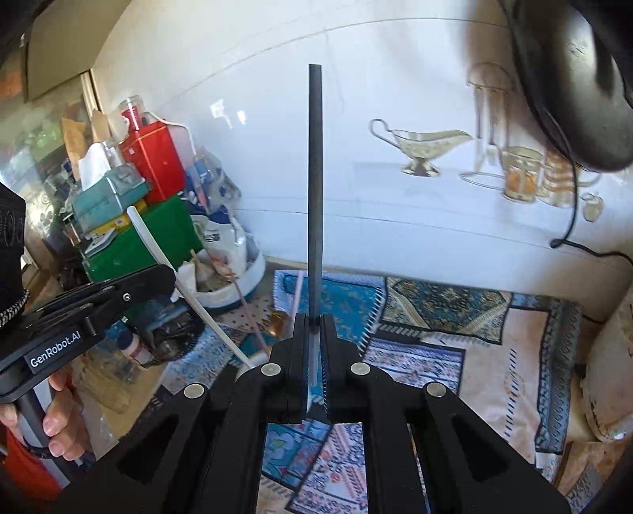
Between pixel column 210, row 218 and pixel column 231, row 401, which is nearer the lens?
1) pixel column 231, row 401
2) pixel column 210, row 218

1

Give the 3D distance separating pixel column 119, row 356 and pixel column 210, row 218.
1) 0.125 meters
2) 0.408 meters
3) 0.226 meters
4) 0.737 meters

2

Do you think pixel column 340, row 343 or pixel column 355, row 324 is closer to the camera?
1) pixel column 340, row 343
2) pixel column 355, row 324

1

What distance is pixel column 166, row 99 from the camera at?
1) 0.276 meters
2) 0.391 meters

2

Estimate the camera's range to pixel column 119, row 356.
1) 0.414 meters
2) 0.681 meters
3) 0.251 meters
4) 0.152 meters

1

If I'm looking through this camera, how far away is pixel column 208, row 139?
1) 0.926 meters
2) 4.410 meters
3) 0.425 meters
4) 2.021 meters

3

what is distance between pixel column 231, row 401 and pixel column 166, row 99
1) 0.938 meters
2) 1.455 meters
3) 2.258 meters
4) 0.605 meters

4

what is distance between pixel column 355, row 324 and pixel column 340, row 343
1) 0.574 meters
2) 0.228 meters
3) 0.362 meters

3

